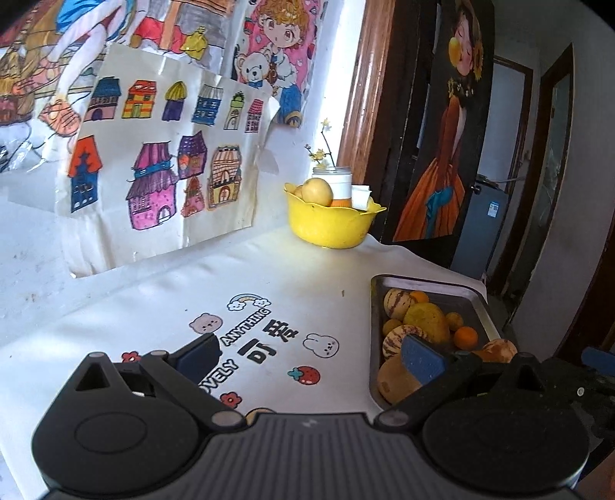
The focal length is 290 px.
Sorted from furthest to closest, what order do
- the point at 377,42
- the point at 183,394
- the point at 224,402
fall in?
the point at 377,42, the point at 224,402, the point at 183,394

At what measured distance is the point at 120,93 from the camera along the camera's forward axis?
0.21m

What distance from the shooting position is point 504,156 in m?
1.83

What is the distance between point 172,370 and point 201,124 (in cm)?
36.4

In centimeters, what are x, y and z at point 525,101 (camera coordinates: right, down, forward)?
(179.2, -137.2, 155.5)

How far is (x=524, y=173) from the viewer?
5.775 feet

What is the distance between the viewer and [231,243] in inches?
19.73

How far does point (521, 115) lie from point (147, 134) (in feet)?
8.56

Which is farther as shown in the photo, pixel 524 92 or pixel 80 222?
pixel 524 92

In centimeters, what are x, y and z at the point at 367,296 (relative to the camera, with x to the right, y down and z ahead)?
(8.7, 4.6, 42.6)

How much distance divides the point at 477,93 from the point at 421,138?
587 mm

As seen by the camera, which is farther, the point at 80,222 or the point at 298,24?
the point at 298,24

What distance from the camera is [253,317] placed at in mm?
333

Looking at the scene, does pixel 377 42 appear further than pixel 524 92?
No

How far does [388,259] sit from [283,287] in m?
0.27

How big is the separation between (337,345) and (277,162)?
0.40m

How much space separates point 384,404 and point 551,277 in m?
1.40

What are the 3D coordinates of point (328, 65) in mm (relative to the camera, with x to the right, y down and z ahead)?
(43, -482, 561)

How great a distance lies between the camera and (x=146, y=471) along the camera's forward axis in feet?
0.12

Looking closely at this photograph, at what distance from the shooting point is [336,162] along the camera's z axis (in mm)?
654

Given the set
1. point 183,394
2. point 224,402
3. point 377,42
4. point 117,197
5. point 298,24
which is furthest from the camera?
point 377,42

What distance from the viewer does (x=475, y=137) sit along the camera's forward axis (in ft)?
3.70

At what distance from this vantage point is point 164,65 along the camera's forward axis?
0.775 ft
